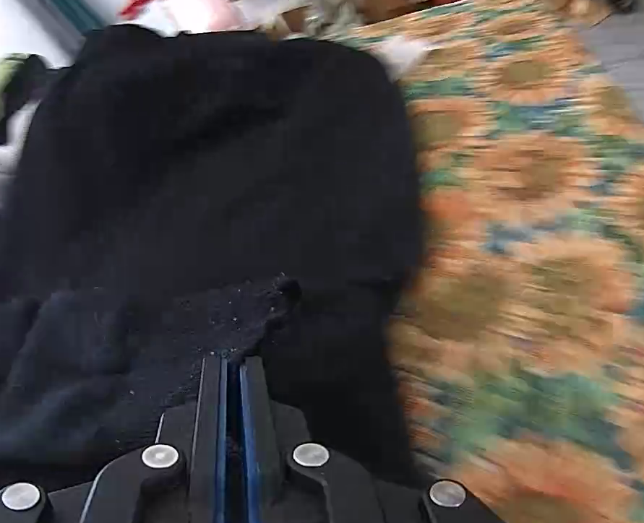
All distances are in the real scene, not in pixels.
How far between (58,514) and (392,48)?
0.359m

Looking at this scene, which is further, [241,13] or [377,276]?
[241,13]

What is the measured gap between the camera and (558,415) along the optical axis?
0.131 metres

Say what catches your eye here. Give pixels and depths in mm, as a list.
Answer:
- sunflower-patterned cloth [567,208]: 185 mm

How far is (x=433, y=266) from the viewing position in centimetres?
19.6

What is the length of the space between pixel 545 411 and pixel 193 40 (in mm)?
421

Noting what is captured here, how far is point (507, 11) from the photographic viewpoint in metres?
0.343

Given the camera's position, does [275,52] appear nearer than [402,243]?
No

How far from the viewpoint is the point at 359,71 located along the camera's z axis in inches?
12.11

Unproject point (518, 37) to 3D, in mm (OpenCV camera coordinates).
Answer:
(168, -173, 303)

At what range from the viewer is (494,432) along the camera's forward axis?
13.7cm

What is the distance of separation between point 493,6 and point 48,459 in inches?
19.44

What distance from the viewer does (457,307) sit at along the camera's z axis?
0.177 metres

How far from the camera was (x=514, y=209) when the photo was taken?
19.8 cm

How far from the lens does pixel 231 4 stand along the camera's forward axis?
1.988 metres

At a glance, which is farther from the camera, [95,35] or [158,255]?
[95,35]

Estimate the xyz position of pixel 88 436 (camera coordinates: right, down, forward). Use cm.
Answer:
(-10.0, 8.0, 16.9)

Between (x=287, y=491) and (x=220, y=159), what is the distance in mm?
293
